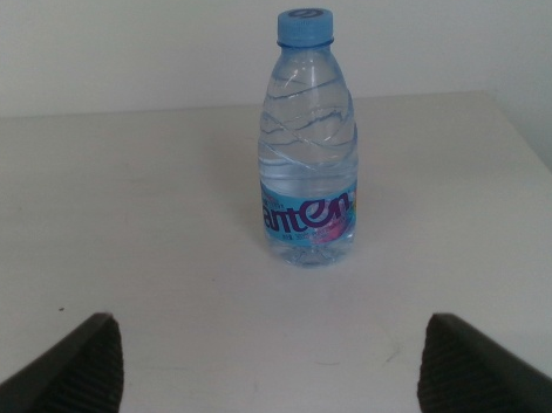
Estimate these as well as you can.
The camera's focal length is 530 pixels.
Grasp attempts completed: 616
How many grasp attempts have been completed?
616 grasp attempts
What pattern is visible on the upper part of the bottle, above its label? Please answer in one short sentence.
The upper part of the bottle has curved, crossing ridges.
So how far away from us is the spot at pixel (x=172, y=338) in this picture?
about 12.8 inches
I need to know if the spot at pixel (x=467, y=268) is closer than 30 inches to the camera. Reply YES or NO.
YES
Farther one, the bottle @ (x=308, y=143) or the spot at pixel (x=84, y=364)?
the bottle @ (x=308, y=143)
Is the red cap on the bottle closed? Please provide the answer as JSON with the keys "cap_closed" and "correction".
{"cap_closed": true, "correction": "The cap on the bottle is blue, not red."}
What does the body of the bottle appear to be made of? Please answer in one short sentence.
The body of the bottle appears to be made of clear plastic.
